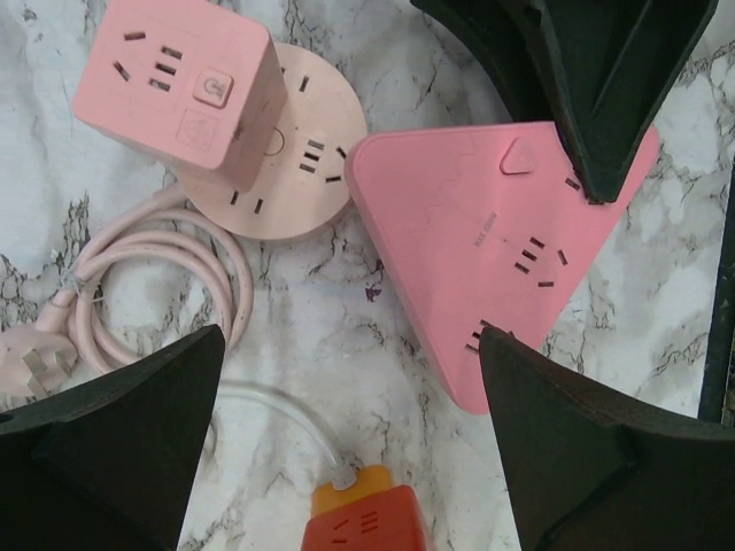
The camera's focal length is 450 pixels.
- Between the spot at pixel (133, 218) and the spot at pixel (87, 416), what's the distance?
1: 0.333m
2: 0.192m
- 2
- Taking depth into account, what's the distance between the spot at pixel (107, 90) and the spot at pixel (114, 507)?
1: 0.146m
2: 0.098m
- 1
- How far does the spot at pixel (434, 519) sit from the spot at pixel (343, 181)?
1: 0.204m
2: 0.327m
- 1
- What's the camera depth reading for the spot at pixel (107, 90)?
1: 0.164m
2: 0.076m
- 1
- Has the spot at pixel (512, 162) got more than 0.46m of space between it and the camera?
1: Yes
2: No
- 2
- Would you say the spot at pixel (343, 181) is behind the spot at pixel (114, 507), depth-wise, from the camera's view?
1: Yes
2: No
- 1
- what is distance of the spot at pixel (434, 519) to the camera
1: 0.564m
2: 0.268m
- 2
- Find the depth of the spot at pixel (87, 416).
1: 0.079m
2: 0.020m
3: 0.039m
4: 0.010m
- 1
